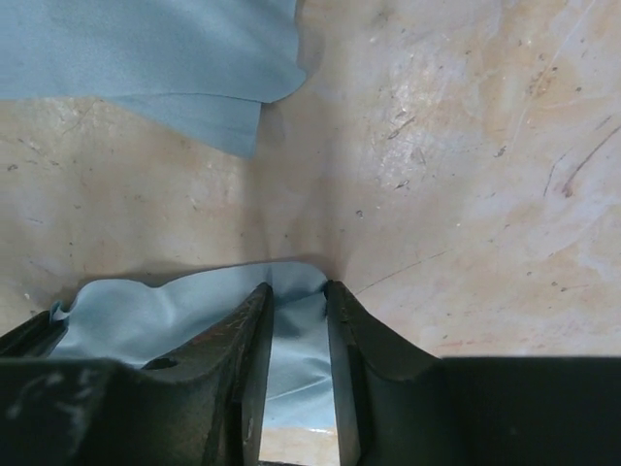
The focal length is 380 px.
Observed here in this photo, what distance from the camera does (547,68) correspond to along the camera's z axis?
111mm

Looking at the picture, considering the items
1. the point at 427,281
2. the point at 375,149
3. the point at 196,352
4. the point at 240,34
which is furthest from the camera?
the point at 427,281

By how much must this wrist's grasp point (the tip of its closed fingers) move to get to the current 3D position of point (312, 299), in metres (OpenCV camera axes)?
(0.005, 0.005, 0.002)

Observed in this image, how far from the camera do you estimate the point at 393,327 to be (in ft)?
0.528

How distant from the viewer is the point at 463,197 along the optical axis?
5.19 inches

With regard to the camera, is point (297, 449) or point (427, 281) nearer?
point (427, 281)

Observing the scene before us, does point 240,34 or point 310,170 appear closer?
point 240,34

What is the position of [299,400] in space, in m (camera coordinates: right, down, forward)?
(-0.005, 0.078, 0.179)

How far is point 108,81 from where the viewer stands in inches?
3.95

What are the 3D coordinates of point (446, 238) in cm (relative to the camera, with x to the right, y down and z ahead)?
(5.0, 0.1, 14.0)

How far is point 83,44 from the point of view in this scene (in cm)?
9.8

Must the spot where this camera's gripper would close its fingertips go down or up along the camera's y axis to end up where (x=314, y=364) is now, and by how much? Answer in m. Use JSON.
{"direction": "down", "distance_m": 0.037}

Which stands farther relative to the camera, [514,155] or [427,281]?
[427,281]

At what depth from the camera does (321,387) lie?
0.177 m

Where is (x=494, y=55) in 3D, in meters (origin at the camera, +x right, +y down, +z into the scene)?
(0.054, -0.053, 0.110)

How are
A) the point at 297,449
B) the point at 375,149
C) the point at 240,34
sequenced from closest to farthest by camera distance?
the point at 240,34 → the point at 375,149 → the point at 297,449

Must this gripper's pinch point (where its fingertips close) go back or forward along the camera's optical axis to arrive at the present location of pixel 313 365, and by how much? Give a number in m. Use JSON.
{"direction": "forward", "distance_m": 0.020}

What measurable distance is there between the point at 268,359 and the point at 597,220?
12.8cm

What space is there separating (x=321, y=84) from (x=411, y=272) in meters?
0.077

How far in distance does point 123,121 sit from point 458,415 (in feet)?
0.402

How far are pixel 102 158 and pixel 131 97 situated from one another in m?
0.031

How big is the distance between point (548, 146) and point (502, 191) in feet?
0.065

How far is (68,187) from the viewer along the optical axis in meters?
0.129

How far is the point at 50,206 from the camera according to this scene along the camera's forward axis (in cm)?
13.2

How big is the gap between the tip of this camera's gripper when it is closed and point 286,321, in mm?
16

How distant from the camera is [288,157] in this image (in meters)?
0.124
